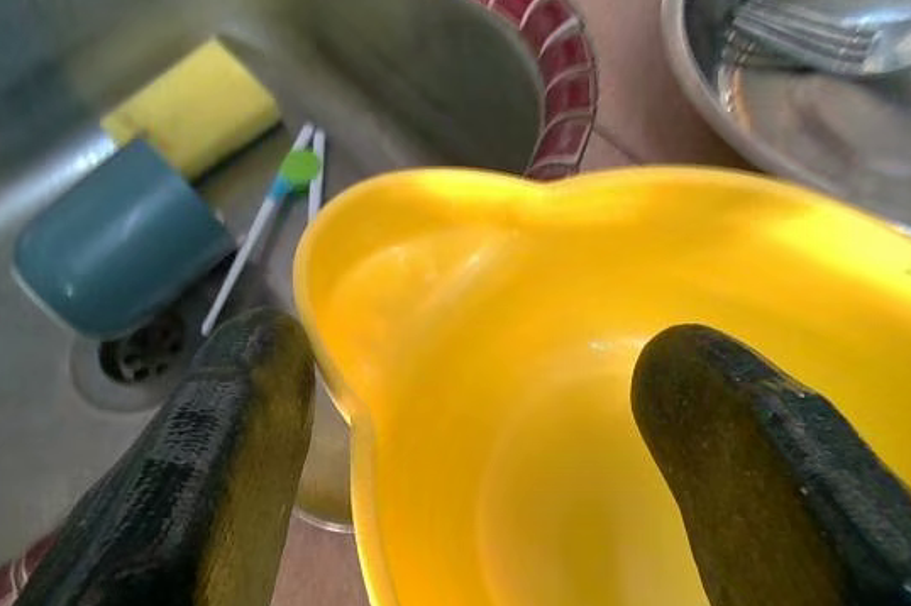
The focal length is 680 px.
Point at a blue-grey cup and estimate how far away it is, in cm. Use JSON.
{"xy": [107, 258], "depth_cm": 33.4}
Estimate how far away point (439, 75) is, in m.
0.316
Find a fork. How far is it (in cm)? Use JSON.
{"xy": [772, 29], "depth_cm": 20.5}
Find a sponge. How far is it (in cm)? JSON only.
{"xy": [205, 107], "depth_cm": 42.2}
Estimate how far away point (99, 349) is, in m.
0.384
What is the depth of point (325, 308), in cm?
12.1
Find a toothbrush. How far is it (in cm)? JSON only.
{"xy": [298, 170], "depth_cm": 41.4}
